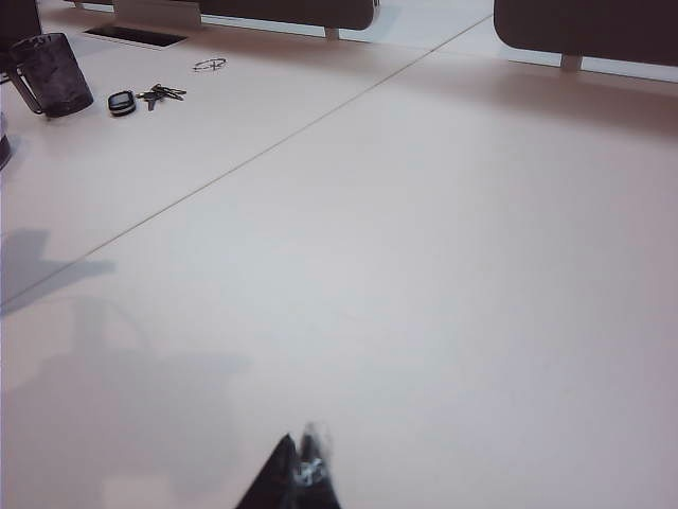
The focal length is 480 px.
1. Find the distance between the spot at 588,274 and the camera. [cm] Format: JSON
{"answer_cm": 33.0}
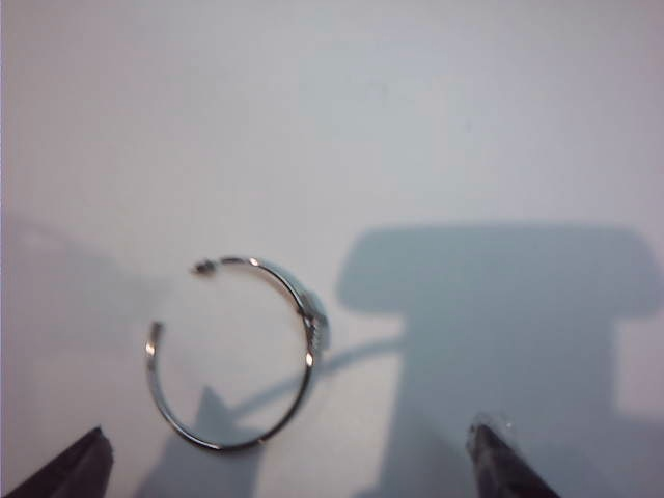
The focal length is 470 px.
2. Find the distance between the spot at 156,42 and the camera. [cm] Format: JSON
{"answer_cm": 17.9}
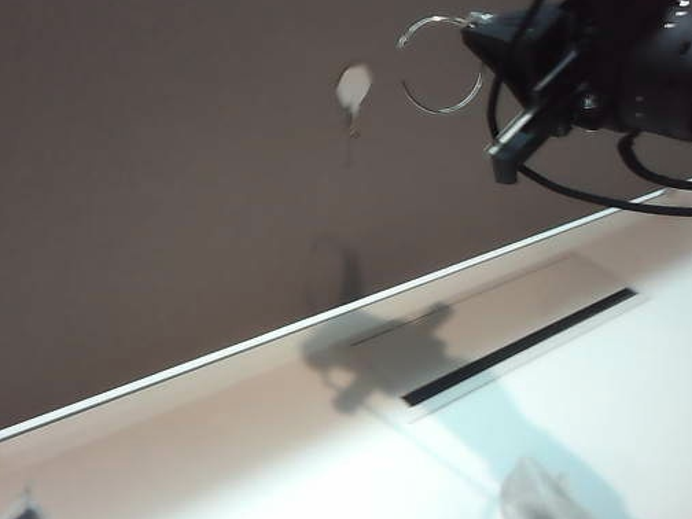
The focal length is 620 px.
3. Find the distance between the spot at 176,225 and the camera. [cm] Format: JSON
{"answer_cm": 45.8}
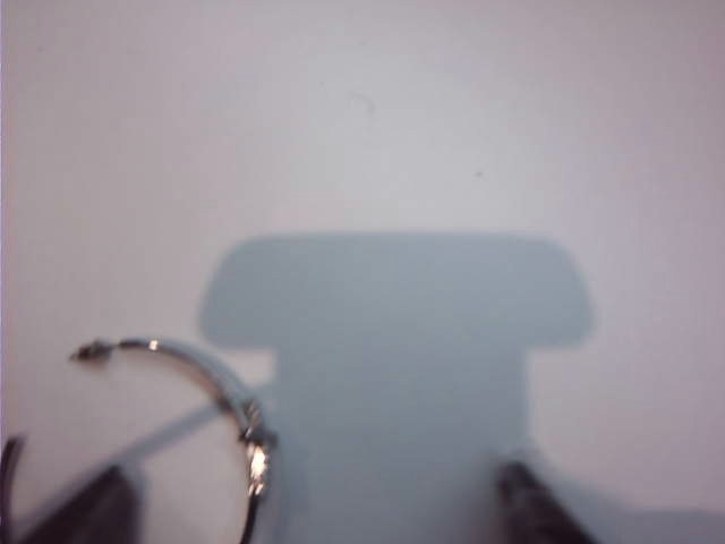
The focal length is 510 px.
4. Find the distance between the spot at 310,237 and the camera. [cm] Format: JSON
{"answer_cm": 11.2}
